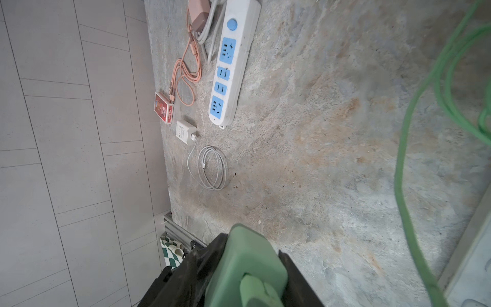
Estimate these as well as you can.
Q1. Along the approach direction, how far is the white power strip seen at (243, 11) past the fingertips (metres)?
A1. 0.276 m

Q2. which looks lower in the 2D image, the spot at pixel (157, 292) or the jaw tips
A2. the spot at pixel (157, 292)

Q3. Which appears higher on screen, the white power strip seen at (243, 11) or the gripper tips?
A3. the white power strip seen at (243, 11)

